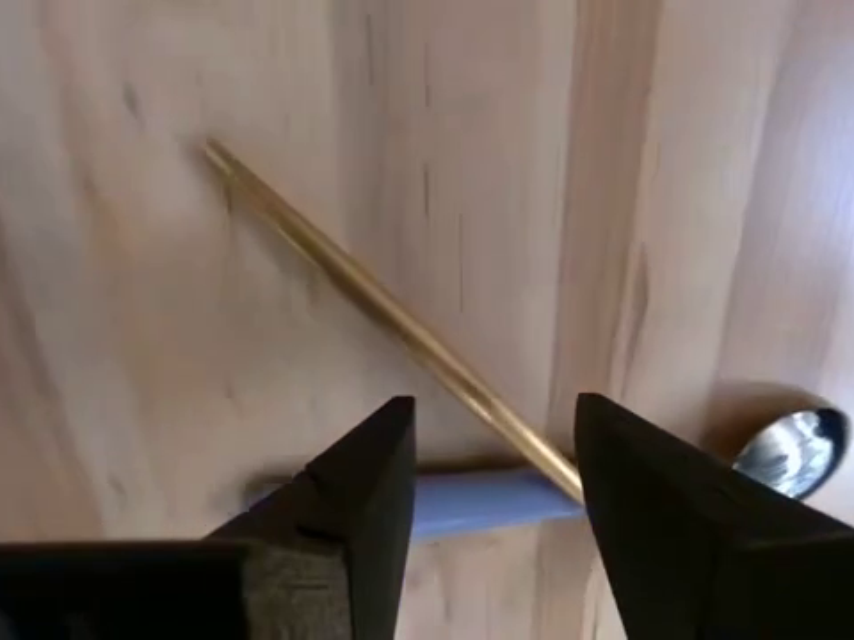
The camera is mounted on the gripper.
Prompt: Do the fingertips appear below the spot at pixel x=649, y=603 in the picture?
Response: No.

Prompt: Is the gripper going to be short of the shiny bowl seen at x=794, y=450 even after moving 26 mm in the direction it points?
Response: Yes

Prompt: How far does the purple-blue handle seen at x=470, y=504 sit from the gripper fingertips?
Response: Something like 0.047 m.

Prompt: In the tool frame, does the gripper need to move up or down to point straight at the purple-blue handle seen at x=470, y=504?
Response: The gripper should go down.

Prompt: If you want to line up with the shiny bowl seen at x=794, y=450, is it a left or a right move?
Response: That's right.

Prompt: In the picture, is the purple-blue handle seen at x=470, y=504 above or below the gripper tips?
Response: The purple-blue handle seen at x=470, y=504 appears below the gripper tips in the picture.

